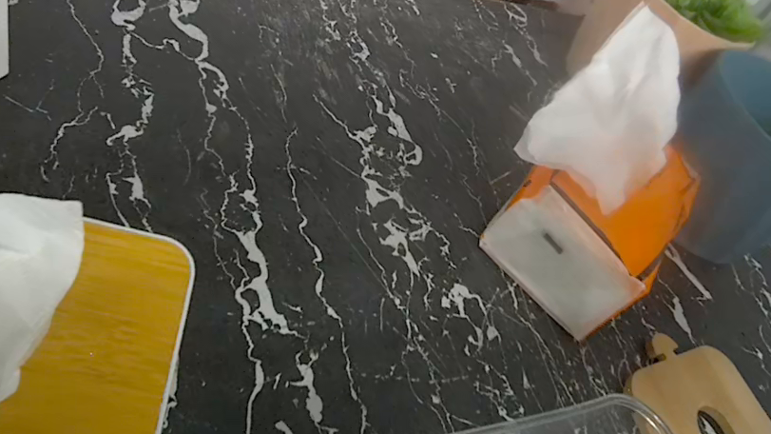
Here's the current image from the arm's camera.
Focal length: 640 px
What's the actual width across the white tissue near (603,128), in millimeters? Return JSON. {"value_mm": 79}
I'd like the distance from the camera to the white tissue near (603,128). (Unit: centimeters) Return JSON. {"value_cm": 43.3}
